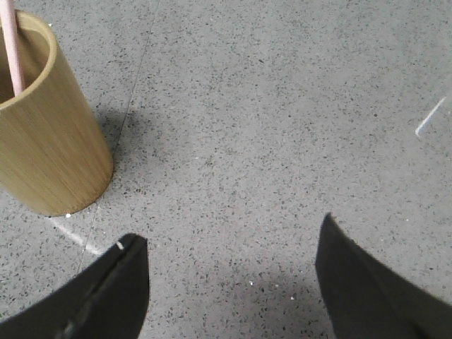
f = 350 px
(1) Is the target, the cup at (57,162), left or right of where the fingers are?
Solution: Left.
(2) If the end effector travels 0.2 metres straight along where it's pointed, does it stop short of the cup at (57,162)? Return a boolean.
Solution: False
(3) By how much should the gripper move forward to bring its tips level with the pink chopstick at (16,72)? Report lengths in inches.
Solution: Around 4.9 inches.
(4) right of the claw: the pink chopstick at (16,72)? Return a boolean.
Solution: False
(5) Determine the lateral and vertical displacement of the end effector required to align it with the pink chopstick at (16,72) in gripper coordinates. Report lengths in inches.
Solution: 5.2 inches to the left, then 1.8 inches up.
